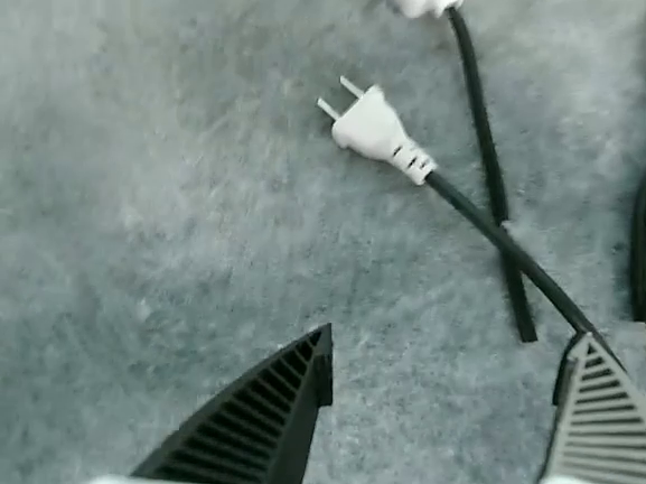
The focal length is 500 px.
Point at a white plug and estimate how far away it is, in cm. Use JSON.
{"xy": [370, 128], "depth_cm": 18.4}
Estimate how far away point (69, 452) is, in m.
0.176
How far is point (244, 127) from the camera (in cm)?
20.0
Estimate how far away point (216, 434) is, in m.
0.092
